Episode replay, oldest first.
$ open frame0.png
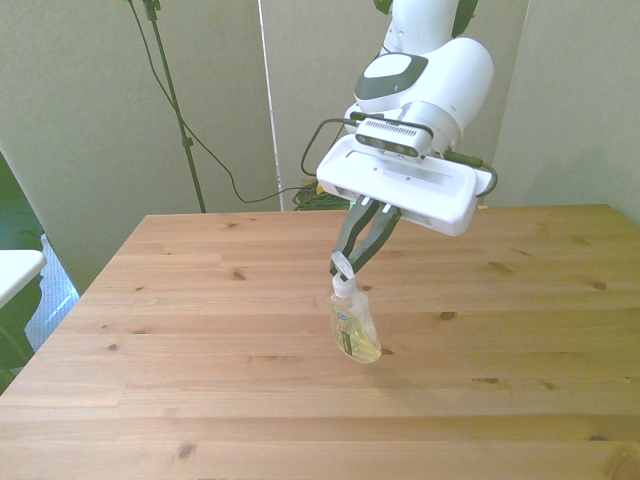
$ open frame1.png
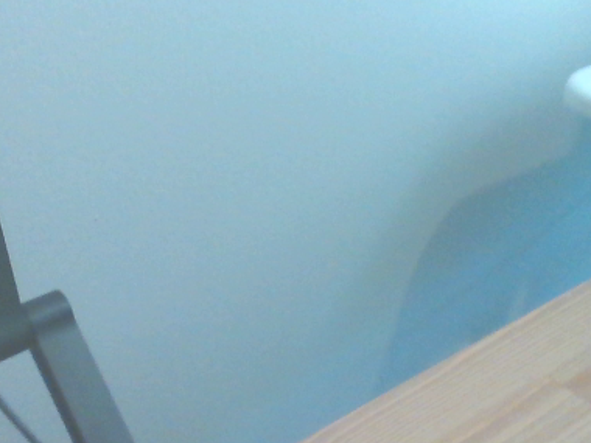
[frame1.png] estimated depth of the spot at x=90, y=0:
26.6 inches
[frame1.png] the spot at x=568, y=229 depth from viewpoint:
51.3 inches
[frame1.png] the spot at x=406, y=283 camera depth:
43.6 inches
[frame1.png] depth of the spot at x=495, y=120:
42.6 inches
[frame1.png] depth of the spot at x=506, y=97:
42.4 inches
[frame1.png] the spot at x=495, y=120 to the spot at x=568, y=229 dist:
11.5 inches
